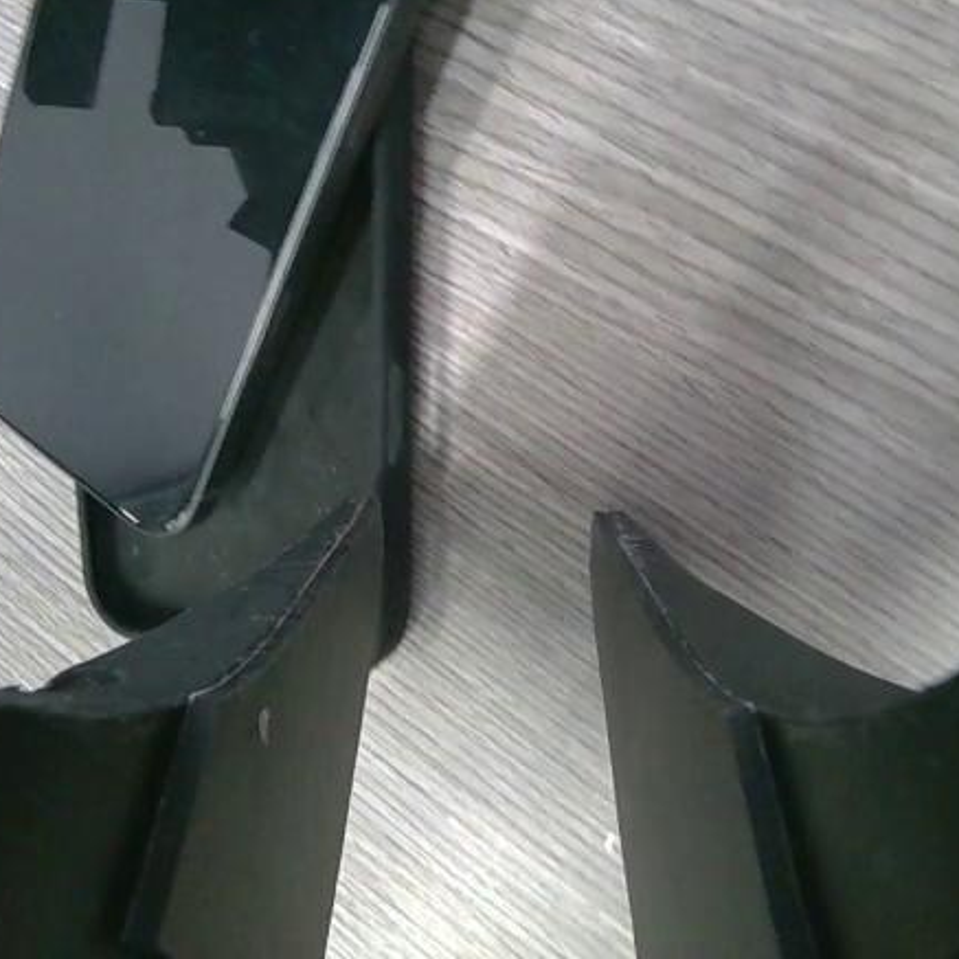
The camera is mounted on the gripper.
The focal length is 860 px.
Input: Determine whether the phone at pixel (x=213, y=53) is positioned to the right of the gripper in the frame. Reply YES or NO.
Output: NO
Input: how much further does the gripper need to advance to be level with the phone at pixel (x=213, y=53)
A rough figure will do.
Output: 0.06 m
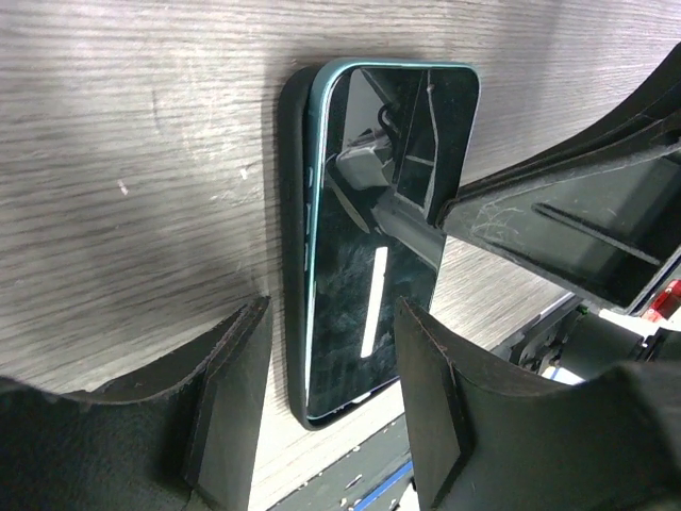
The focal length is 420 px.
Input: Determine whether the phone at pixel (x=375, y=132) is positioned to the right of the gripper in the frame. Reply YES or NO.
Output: YES
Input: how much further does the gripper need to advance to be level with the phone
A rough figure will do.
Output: 0.03 m
